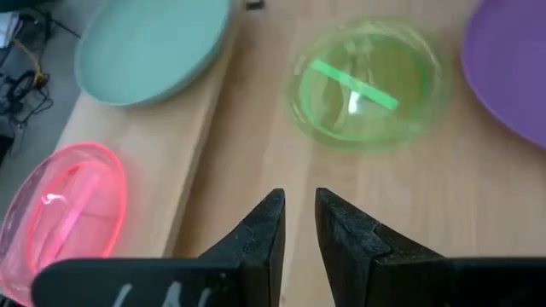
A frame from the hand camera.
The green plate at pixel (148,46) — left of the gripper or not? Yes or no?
yes
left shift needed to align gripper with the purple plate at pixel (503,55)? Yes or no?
no
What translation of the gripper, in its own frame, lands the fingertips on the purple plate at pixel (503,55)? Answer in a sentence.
The TCP reaches the purple plate at pixel (503,55) after a tool-frame translation of 18.7 centimetres right, 5.6 centimetres up and 15.6 centimetres forward.
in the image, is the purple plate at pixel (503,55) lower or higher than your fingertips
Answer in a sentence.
In the image, the purple plate at pixel (503,55) appears higher than the fingertips.
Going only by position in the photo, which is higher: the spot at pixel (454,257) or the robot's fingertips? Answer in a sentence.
The robot's fingertips are higher in the photo.
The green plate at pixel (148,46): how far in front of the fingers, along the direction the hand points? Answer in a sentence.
Moving straight along its axis, the tool tip reaches the level of the green plate at pixel (148,46) after 23.7 centimetres.
